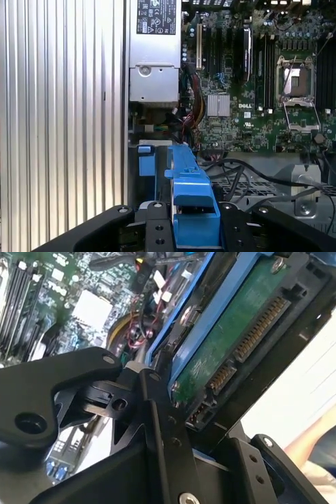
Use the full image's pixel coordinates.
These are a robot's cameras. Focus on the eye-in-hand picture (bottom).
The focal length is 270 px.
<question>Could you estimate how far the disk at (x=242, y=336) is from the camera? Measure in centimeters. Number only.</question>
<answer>9.6</answer>
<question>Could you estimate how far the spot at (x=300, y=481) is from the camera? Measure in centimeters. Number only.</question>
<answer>9.9</answer>
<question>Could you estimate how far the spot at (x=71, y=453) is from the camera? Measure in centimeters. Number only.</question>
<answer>42.6</answer>
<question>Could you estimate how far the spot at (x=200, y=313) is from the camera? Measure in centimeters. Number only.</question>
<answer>13.8</answer>
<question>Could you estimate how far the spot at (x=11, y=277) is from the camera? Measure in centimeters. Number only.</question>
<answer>37.9</answer>
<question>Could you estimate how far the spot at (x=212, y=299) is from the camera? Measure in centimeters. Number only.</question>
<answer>12.8</answer>
